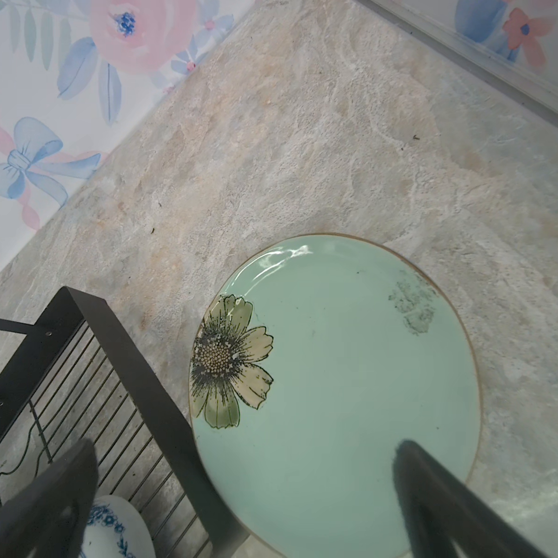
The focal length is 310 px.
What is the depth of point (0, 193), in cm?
51.3
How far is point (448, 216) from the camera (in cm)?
23.6
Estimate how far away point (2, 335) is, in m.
0.51
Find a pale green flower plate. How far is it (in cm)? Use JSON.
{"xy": [333, 368], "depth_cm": 22.5}
